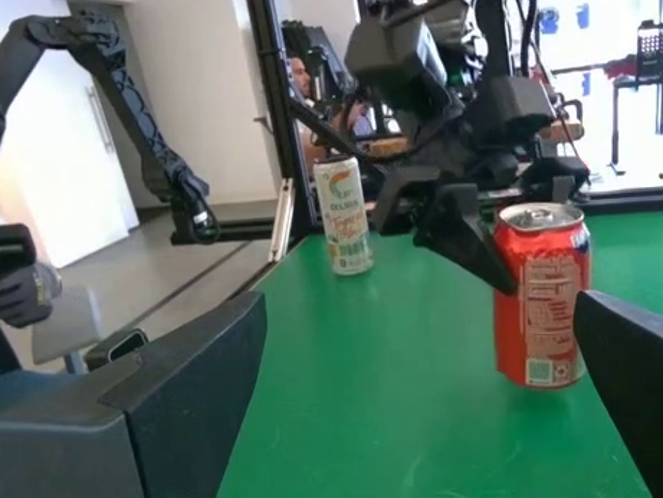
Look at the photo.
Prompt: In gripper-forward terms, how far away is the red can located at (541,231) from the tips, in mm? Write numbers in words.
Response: one hundred seventy-eight millimetres

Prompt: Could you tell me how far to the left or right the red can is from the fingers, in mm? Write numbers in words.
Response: right: eighty-four millimetres

